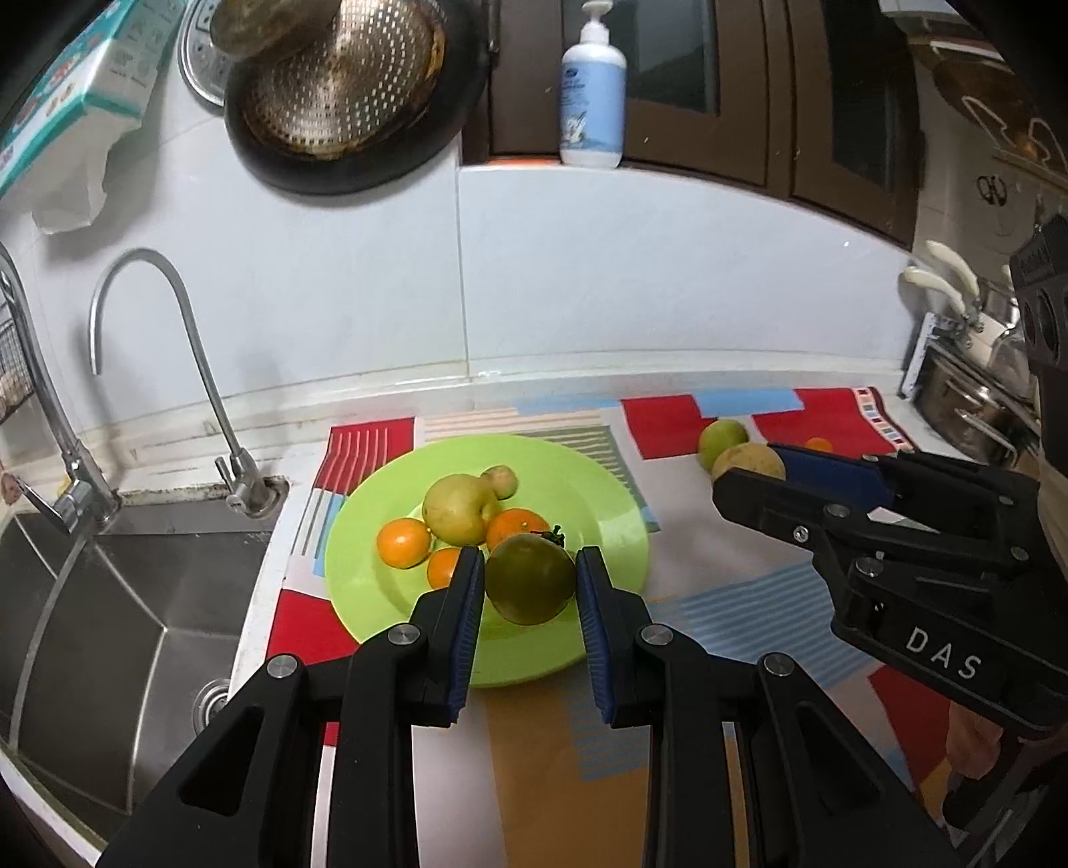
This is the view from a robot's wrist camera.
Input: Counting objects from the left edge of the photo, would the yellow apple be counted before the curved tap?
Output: no
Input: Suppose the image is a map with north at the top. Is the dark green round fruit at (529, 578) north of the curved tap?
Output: no
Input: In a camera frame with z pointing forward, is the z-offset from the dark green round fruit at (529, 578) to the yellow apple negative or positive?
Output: positive
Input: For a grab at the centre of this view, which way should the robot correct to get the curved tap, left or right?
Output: left
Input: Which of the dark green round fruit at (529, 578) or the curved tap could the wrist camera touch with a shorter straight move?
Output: the dark green round fruit
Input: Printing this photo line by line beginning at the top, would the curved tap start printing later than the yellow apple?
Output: no
